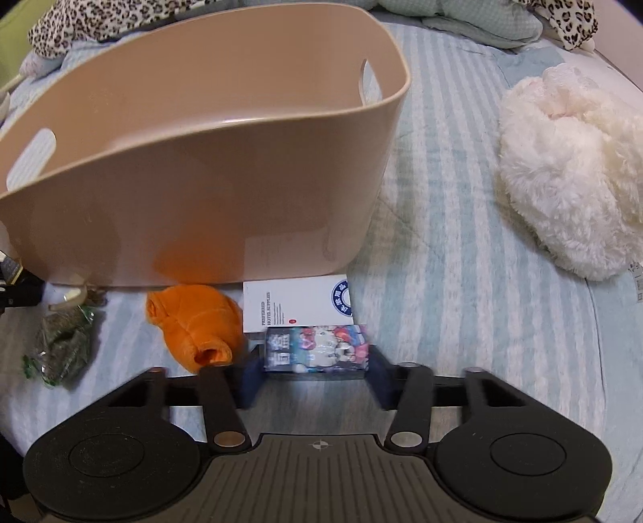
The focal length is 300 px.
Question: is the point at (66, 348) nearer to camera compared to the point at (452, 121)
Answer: yes

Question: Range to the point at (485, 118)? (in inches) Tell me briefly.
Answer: 10.1 inches from the camera.

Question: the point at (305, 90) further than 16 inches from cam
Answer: no

